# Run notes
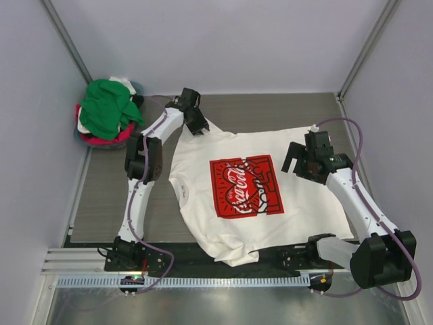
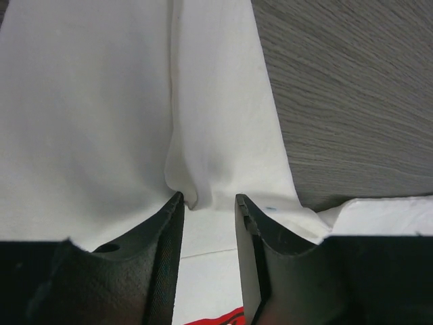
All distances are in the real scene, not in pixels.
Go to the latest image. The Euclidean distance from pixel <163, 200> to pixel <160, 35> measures 8.6 cm.
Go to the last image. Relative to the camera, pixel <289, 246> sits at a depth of 7.4 cm.
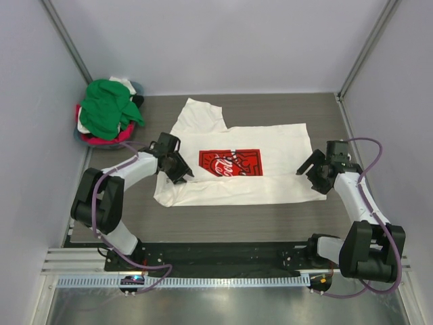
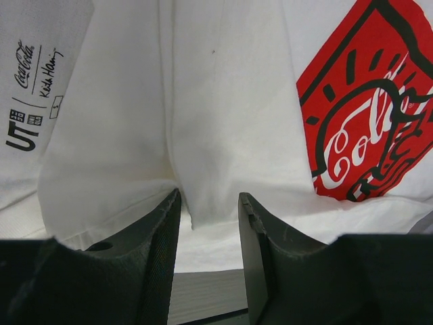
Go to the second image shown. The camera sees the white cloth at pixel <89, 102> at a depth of 11.1 cm.
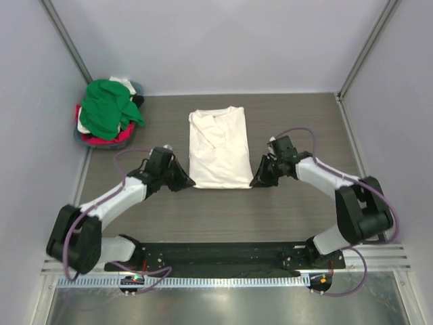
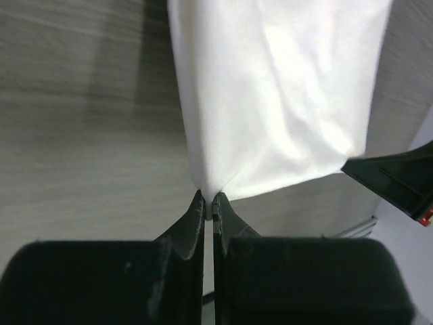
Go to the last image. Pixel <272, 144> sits 21.2 cm from the camera.
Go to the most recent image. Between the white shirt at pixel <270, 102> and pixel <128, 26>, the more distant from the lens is the white shirt at pixel <270, 102>.
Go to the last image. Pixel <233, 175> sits 17.4 cm from the camera.
